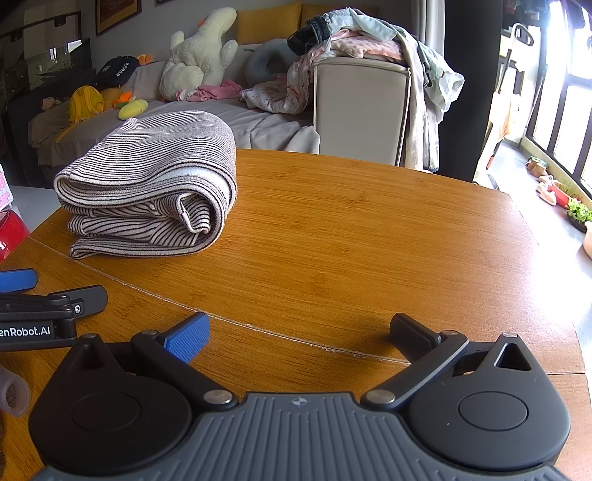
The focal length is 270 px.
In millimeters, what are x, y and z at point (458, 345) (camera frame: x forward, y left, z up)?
(76, -53, -31)

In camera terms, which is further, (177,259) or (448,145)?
(448,145)

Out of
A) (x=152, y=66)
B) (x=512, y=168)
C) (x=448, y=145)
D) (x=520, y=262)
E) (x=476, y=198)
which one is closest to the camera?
(x=520, y=262)

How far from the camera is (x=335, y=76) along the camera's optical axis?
583 mm

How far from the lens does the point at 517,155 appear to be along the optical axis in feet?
7.494

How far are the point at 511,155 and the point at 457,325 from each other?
10.460 feet

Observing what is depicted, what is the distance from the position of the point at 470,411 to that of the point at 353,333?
0.109 metres

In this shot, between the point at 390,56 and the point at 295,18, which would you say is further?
the point at 295,18

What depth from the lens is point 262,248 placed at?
20.7 centimetres

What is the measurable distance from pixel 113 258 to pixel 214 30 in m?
1.480

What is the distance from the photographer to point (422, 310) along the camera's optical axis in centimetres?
16.2

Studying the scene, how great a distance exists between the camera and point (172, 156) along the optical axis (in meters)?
0.196

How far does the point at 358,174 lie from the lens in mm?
308

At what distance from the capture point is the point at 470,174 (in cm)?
106.7

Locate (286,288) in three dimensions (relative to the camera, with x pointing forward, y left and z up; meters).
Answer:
(0.178, 0.008, -0.024)

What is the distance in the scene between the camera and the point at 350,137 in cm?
66.7

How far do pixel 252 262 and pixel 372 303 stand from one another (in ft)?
0.289

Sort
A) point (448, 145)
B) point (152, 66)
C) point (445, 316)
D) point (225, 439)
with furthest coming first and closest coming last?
point (152, 66) > point (448, 145) > point (445, 316) > point (225, 439)

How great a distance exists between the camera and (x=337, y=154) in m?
0.707

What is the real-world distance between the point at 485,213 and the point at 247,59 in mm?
1288

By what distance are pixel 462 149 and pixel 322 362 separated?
1.211m

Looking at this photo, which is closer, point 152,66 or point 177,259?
point 177,259

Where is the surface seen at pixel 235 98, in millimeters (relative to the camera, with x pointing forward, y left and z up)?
(1033, 269, 651)
